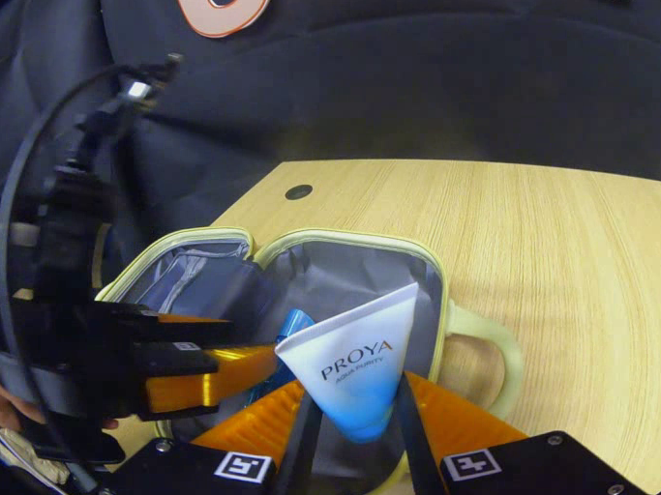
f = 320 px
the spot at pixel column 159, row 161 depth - 70.7 cm
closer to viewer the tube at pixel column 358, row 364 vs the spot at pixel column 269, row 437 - The spot at pixel column 269, row 437
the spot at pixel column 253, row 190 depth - 61.3 cm
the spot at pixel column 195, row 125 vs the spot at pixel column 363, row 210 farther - The spot at pixel column 195, row 125
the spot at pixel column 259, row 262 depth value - 33.0 cm
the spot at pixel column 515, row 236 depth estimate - 34.6 cm
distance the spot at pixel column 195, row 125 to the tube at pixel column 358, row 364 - 70.3 cm
